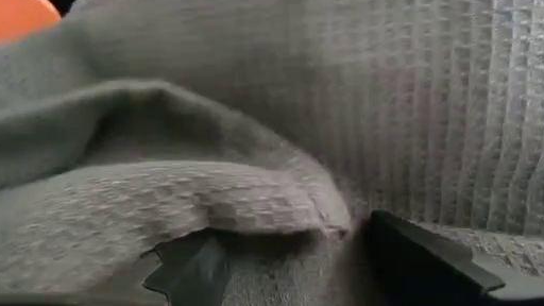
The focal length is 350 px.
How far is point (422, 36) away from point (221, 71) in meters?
0.058

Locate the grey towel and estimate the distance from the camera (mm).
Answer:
[245, 209], 83 mm

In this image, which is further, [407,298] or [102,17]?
[102,17]

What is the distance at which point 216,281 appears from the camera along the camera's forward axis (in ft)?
0.286

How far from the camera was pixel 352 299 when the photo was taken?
93 mm

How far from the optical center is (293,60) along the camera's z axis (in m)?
0.098

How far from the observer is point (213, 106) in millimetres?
101

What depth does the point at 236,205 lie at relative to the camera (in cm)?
8.3

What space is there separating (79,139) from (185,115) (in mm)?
35

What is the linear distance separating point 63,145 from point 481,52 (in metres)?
0.124

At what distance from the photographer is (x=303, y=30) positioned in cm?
9.8

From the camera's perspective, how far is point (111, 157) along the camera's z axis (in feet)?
0.355

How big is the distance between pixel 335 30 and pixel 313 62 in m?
0.011

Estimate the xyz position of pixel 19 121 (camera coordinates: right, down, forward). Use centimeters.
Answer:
(-7.4, -0.9, 10.0)

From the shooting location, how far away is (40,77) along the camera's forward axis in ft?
0.382

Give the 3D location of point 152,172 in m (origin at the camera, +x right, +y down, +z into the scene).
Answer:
(-0.029, 0.005, 0.084)
